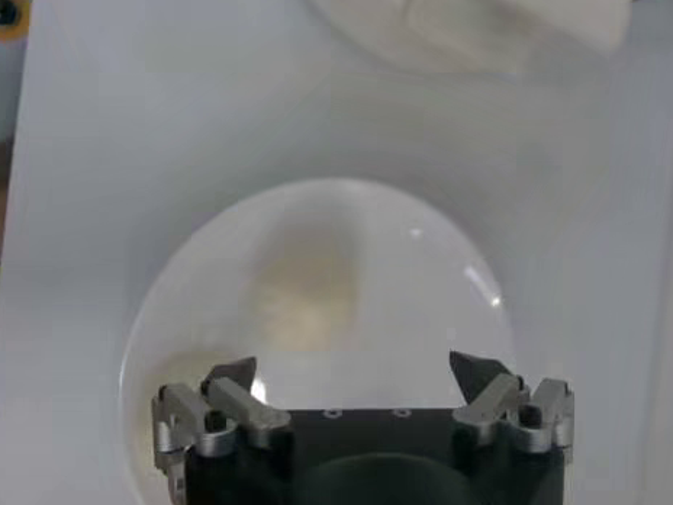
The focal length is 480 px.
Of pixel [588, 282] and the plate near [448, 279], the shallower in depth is the plate near [448, 279].
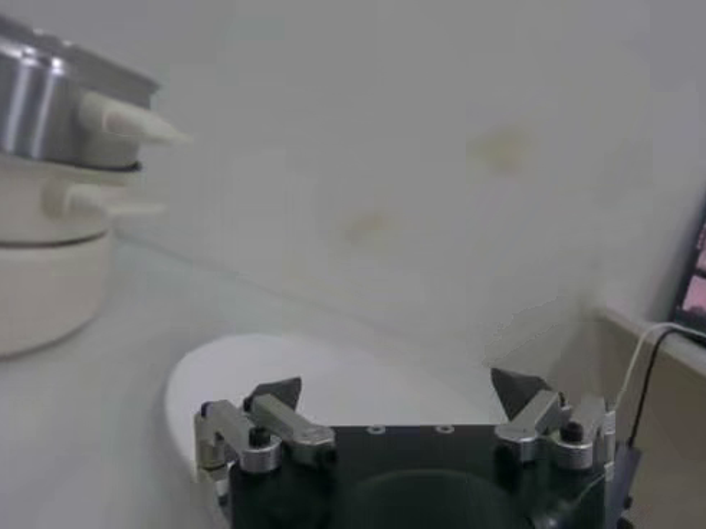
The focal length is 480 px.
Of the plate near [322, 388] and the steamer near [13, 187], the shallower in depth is the steamer.
